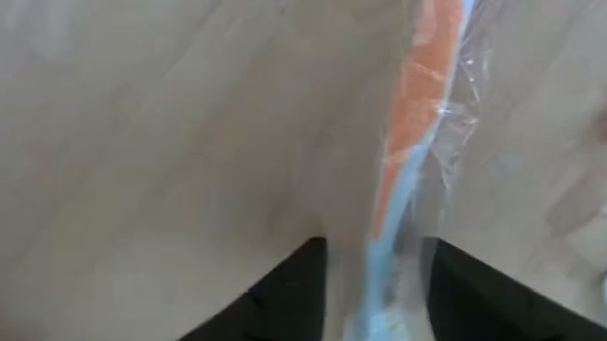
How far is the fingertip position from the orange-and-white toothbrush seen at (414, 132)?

Approx. 3 centimeters

